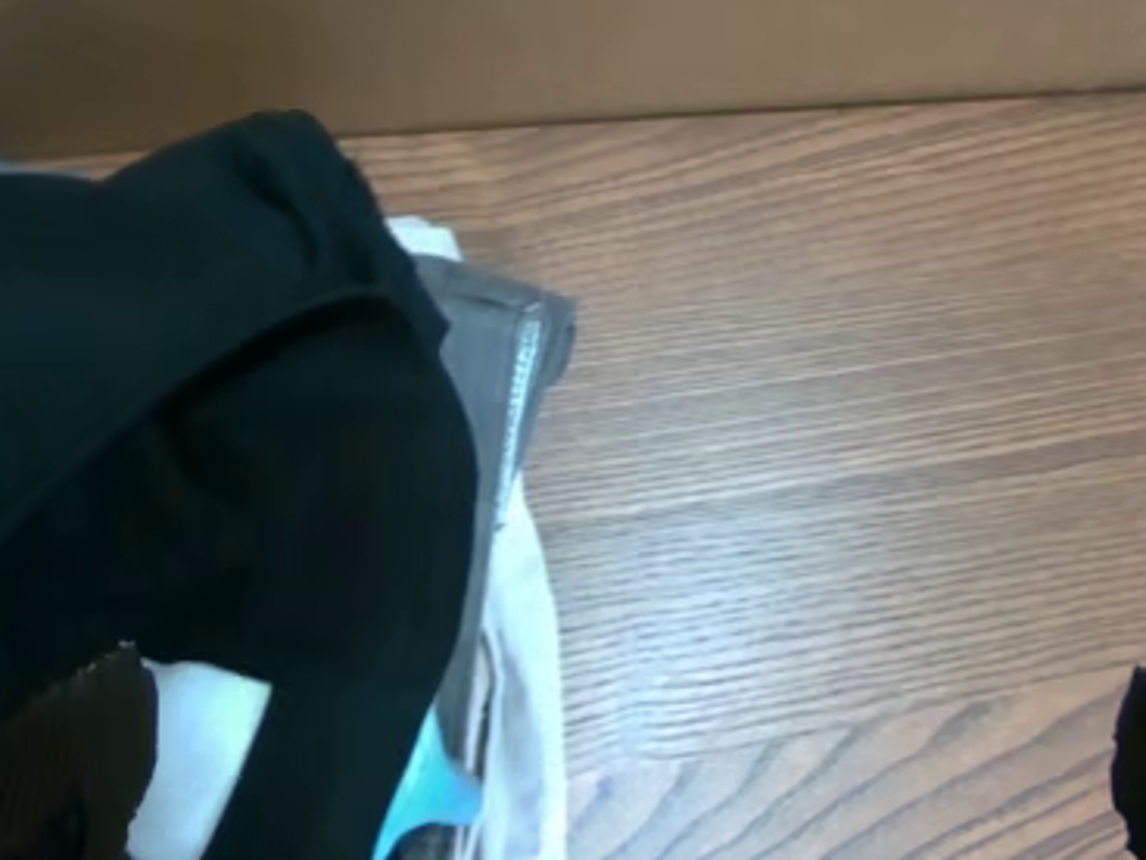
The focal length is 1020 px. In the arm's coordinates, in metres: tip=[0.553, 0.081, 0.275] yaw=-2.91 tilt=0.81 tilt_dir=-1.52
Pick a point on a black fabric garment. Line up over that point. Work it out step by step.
Black fabric garment: pixel (54, 422)
Going straight down, the gripper lands at: (494, 698)
Error right in the image ≈ -0.081 m
Error up in the image ≈ 0.041 m
Image right, in the arm's axes = (cos(yaw), sin(yaw)) = (cos(-2.91), sin(-2.91)) = (-0.973, -0.230)
Image up, in the arm's axes = (-sin(yaw), cos(yaw)) = (0.230, -0.973)
Move = error right * image right + error up * image up = -0.081 * (-0.973, -0.230) + 0.041 * (0.230, -0.973) = (0.088, -0.021) m
New position = tip + move = (0.553, 0.081) + (0.088, -0.021) = (0.641, 0.060) m
Distance to move = sqrt(0.088^2 + (-0.021)^2) = 0.090 m
Lined up to begin with (within 0.02 m)? 0.090 >= 0.02, so no
